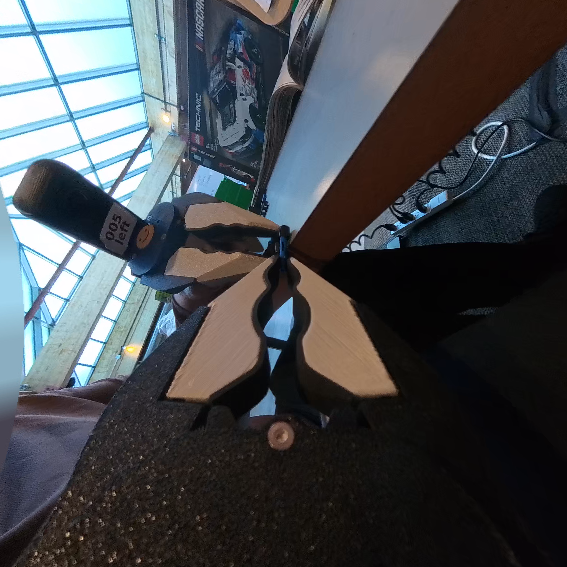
Q: Based on this photo, what's the distance between the lego box @ x=227, y=92 and the point at x=67, y=213? Use cm. Just the number.
A: 67.9
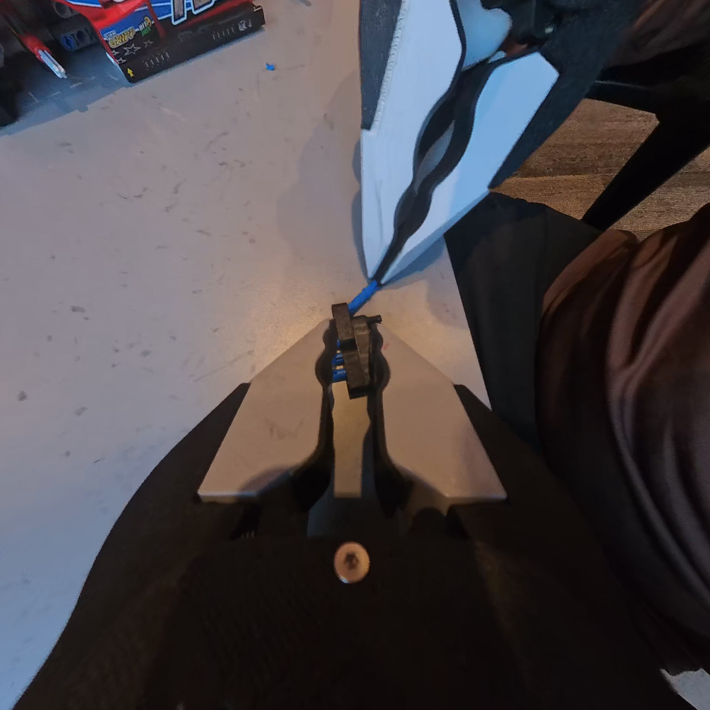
Q: Based on this photo, what's the distance between the point at x=375, y=271 and the pale grey scuffed tabletop @ x=161, y=238? Use cm. Just the number.
A: 11.3
